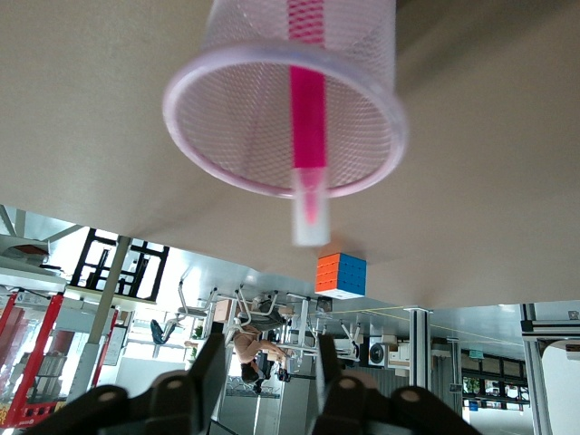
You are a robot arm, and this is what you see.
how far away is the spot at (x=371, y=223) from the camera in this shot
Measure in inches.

17.0 in

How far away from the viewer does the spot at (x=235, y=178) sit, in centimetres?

16.2 cm

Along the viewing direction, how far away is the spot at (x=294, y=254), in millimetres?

587 mm

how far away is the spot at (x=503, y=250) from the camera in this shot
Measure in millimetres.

467 mm

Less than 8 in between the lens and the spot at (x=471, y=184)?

No

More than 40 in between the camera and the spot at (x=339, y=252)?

No

